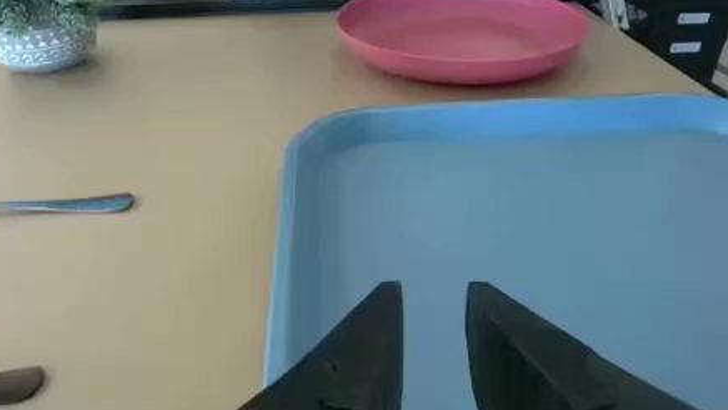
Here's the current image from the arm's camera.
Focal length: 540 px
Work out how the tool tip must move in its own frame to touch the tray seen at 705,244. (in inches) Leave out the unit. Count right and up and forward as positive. [6.4, -2.4, 6.8]
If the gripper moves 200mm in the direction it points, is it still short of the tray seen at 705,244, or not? No.
